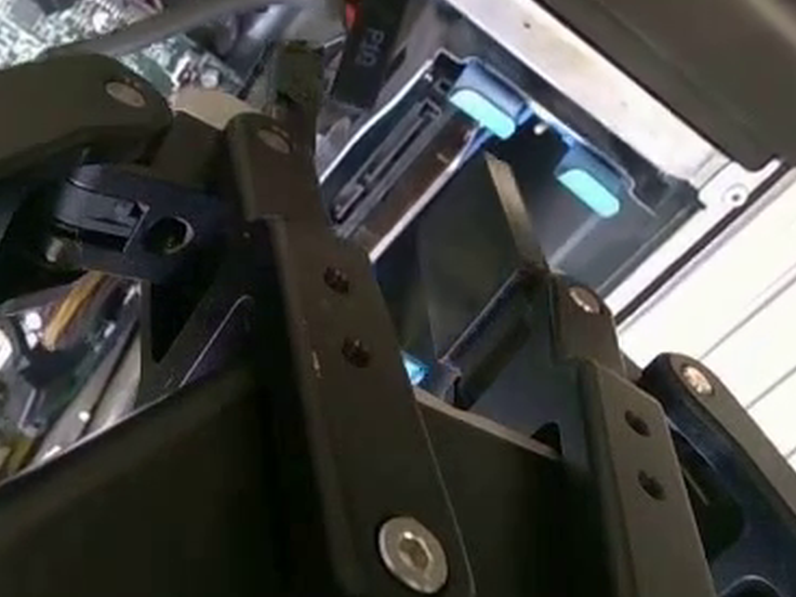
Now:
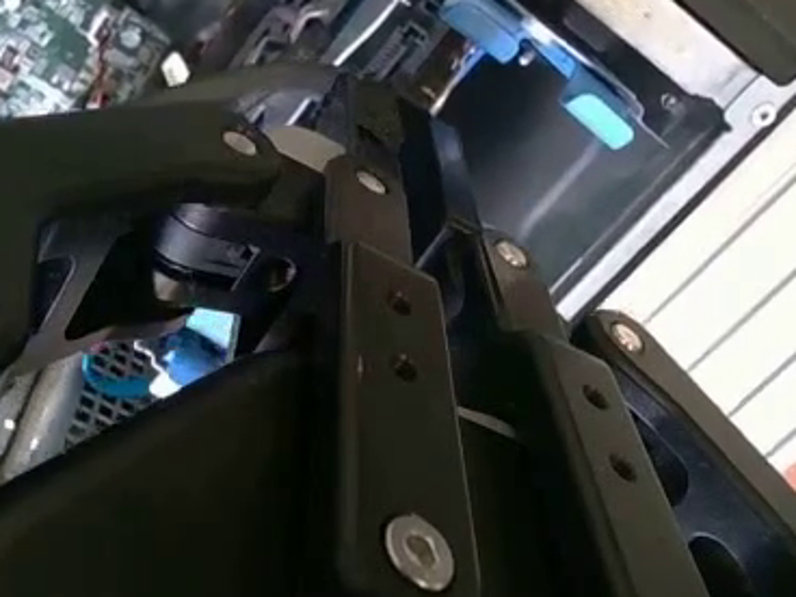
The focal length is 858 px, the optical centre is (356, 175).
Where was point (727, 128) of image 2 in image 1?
[702, 206]
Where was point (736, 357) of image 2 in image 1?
[778, 410]
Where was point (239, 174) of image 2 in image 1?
moved
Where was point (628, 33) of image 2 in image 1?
[607, 119]
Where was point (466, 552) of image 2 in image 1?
on the gripper
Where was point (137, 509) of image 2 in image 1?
on the gripper
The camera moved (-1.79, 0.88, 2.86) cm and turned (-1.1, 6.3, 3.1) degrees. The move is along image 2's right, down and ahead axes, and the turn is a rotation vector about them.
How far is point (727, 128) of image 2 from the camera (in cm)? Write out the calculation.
Same point in image 1: (702, 206)
Lens distortion: small
Without the rotation = (702, 206) rotated by (1.1, -6.3, -3.1) degrees = (597, 173)
Parallax in x = 597 - 727 = -130 px
Pixels from centre = 597 - 356 = 241 px
Depth = (focal length * move right - pixels from centre * move ahead) / parallax = (858 * (-1.79) - 241 * 2.86) / (-130) = (-1535.82 - 689.26) / (-130) = -2225.08 / (-130) = 17.1 cm
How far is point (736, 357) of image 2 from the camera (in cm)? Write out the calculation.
Same point in image 1: (778, 410)
Lens distortion: small
Without the rotation = (778, 410) rotated by (1.1, -6.3, -3.1) degrees = (676, 362)
Parallax in x = 676 - 736 = -60 px
Pixels from centre = 676 - 356 = 320 px
Depth = (focal length * move right - pixels from centre * move ahead) / parallax = (858 * (-1.79) - 320 * 2.86) / (-60) = (-1535.82 - 915.2) / (-60) = -2451.02 / (-60) = 40.9 cm
